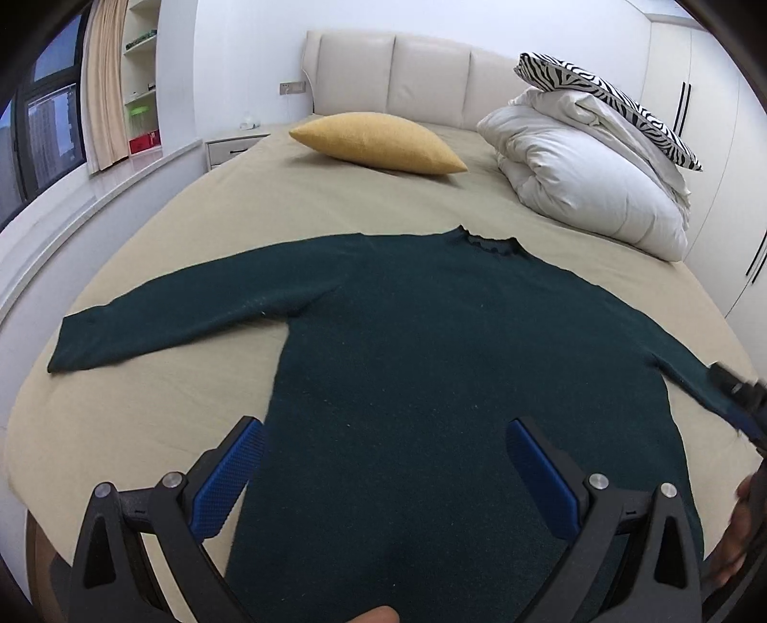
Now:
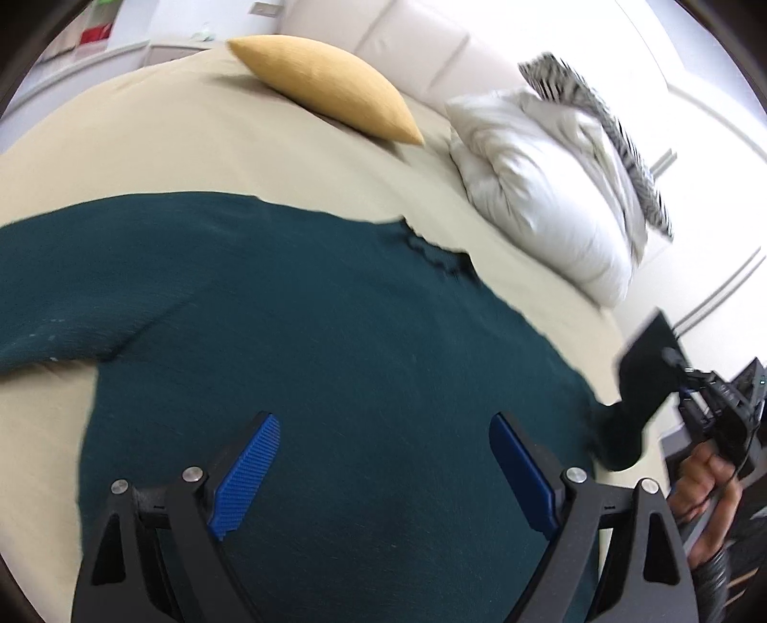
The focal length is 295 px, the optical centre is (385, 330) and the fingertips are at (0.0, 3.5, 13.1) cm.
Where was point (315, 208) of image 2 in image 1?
[399, 233]
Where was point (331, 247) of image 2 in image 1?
[415, 252]
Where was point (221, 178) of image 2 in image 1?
[334, 227]
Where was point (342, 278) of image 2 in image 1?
[425, 266]
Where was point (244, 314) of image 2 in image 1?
[371, 289]
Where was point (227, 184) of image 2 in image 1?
[339, 229]
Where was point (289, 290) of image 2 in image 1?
[394, 276]
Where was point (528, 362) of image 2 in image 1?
[583, 304]
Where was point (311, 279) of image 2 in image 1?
[406, 269]
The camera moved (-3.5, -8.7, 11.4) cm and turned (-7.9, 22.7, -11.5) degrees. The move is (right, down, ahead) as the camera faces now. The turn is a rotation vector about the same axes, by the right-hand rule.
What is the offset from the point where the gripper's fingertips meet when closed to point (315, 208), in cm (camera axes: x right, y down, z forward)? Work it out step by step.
Match in image 1: (399, 233)
Lens distortion: too large to triangulate
Estimated depth: about 24.6 cm
Right of the camera: about -6.3 cm
Down from the camera: about -11.0 cm
Offset = (right, down, depth) - fingertips = (-6.3, -11.0, 24.6) - (0.0, 3.5, 13.1) = (-6.3, -14.5, 11.5) cm
Between the fingers? no
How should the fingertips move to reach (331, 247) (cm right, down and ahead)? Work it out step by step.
Match in image 1: (415, 252)
Lens distortion: small
With the camera's turn undone = (415, 252) rotated by (7.9, -22.7, 11.5) degrees = (316, 199)
Disparity in y = 199 - 247 = -48 px
Pixels from centre = 199 - 330 = -131 px
Depth = (focal length * move down - pixels from centre * move ahead) / disparity = (295 * (-8.7) - (-131) * 11.4) / (-48) = (-2566.5 - (-1493.4)) / (-48) = -1073.1 / (-48) = 22.4 cm
Right of the camera: about -4.3 cm
Down from the camera: about -6.6 cm
Offset = (right, down, depth) - fingertips = (-4.3, -6.6, 22.4) - (0.0, 3.5, 13.1) = (-4.3, -10.1, 9.3) cm
Between the fingers? no
